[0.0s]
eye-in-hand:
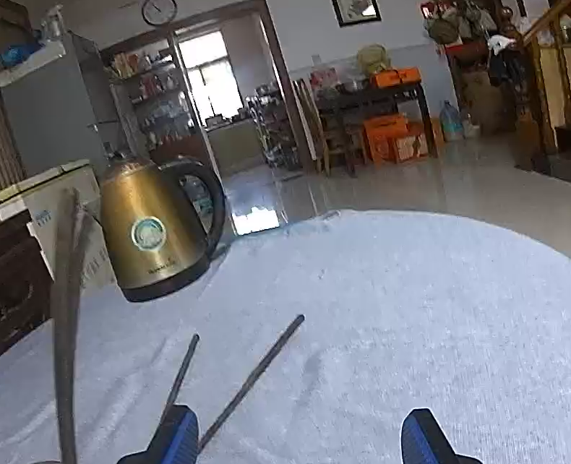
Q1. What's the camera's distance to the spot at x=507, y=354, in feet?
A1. 1.0 ft

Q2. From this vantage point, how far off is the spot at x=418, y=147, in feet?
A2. 13.3 ft

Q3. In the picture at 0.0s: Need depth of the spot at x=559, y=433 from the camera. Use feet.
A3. 0.7 ft

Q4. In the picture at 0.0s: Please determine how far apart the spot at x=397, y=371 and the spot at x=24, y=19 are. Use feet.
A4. 14.3 ft

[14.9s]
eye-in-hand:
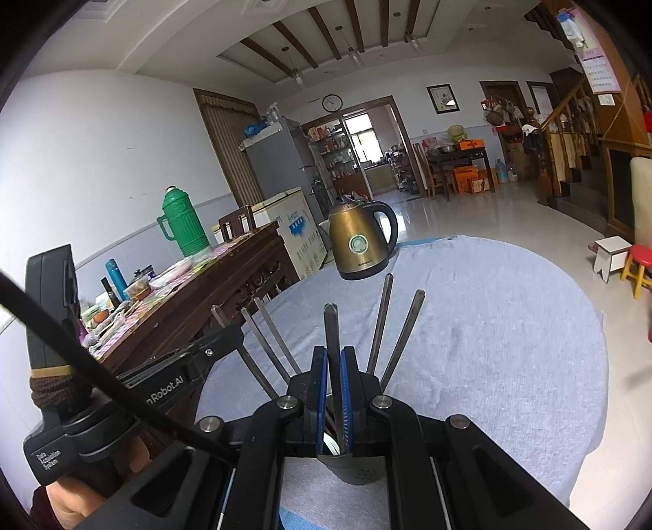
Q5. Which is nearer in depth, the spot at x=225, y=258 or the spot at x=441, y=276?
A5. the spot at x=441, y=276

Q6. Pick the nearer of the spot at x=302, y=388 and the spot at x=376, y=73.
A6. the spot at x=302, y=388

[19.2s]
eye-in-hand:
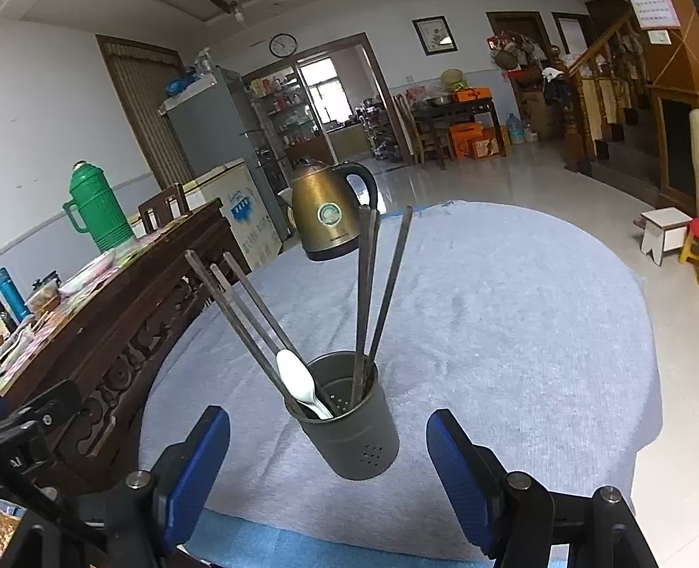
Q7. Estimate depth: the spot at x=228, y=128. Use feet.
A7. 8.7 ft

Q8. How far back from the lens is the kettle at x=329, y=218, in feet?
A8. 2.4 ft

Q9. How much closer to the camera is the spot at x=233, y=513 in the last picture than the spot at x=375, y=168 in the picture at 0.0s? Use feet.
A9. 12.4 ft

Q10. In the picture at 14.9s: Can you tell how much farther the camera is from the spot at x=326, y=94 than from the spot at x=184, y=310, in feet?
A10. 9.8 ft

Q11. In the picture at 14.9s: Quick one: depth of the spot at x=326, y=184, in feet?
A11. 11.6 ft

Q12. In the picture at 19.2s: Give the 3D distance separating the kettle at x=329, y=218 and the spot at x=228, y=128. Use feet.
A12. 8.2 ft

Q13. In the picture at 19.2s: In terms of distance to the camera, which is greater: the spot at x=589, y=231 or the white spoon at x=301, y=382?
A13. the spot at x=589, y=231

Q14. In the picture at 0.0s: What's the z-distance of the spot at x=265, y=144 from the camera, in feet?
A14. 16.0 ft

